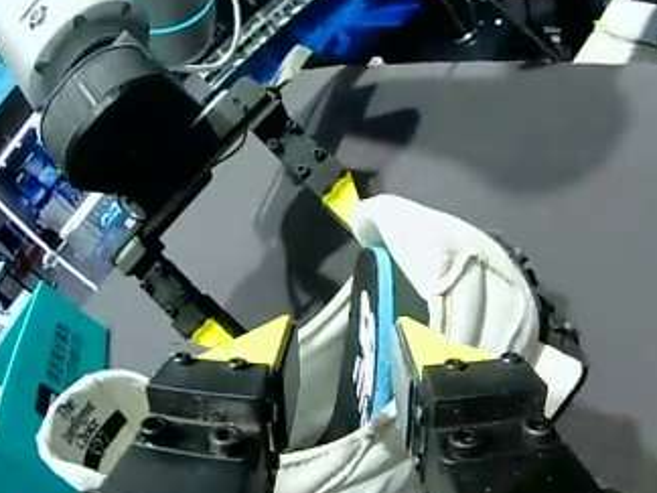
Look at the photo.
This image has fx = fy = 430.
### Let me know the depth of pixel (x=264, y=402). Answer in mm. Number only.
83

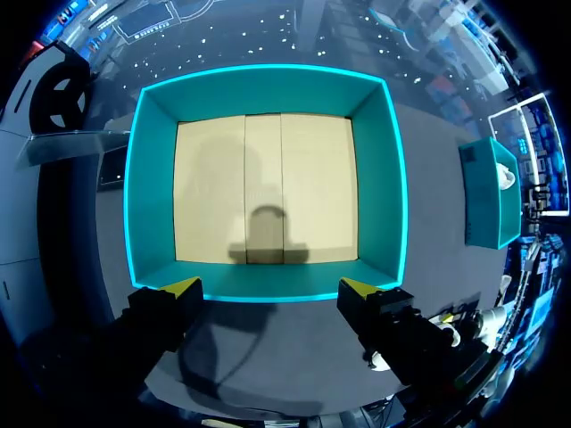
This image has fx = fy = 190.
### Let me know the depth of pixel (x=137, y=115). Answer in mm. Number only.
188

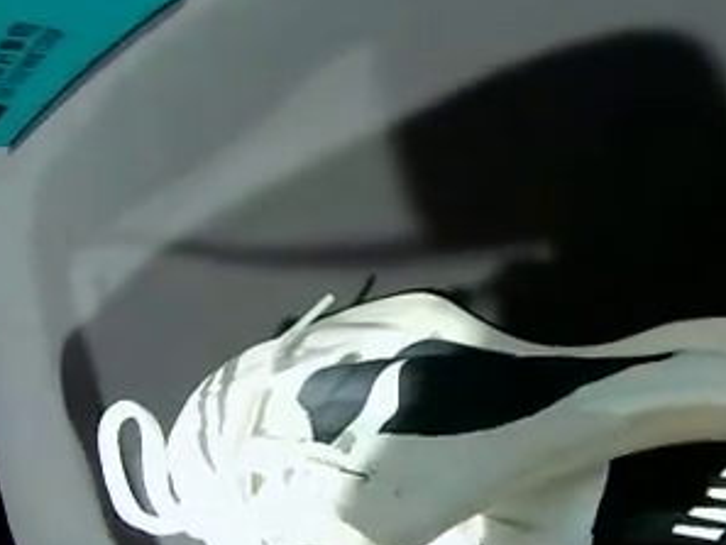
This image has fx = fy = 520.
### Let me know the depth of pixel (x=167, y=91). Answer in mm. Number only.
298

